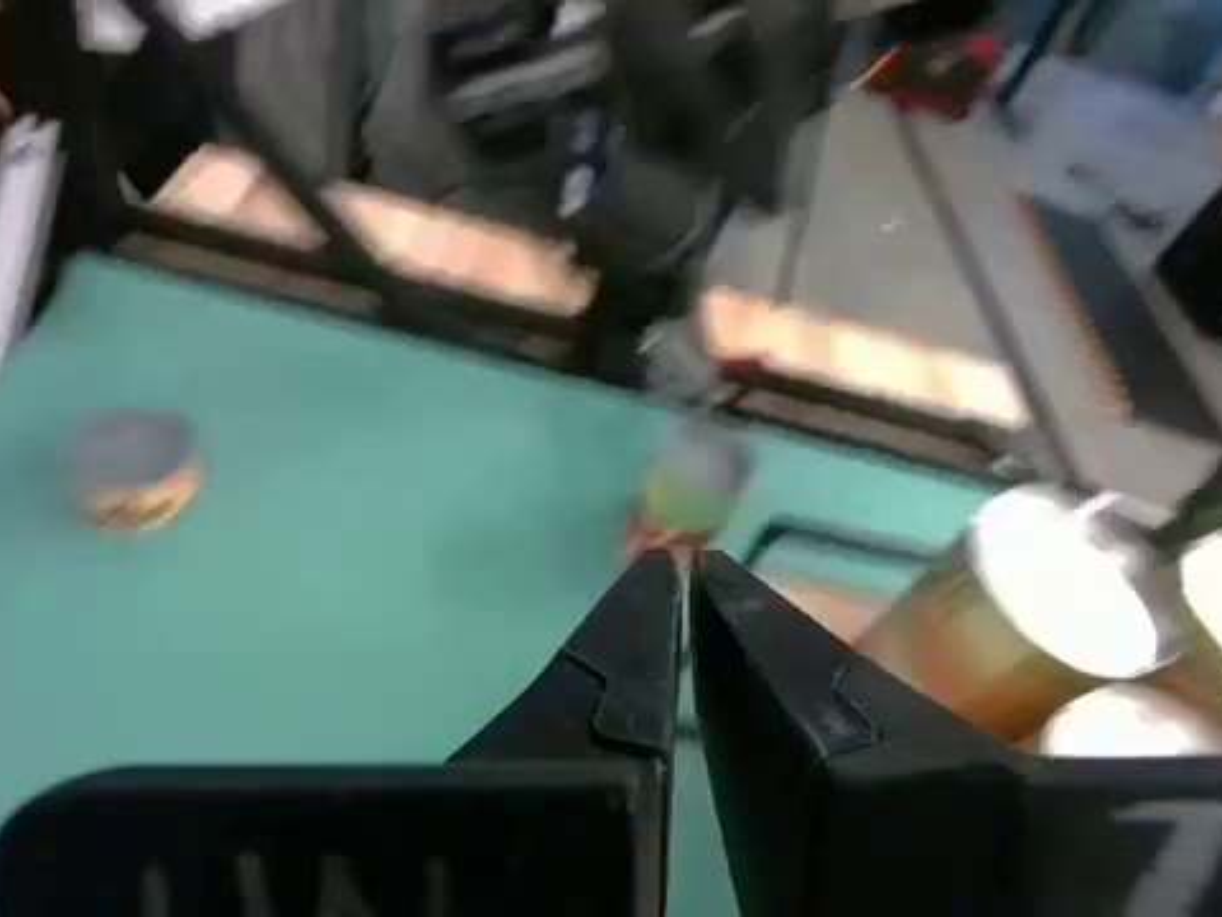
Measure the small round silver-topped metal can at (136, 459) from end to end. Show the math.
Real size ≈ 6.5 cm
Opposite edges: (136, 411), (136, 528)
Size in pixels = 528 - 411 = 117 px
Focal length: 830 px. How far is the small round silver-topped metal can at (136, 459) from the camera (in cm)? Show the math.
Depth = focal length · real size / size in pixels = 830 · 6.5 / 117 = 46.1 cm
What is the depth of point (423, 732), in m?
0.410
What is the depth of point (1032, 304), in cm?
284.1
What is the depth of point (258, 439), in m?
0.500
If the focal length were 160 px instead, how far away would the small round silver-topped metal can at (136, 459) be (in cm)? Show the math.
Depth = focal length · real size / size in pixels = 160 · 6.5 / 117 = 8.9 cm
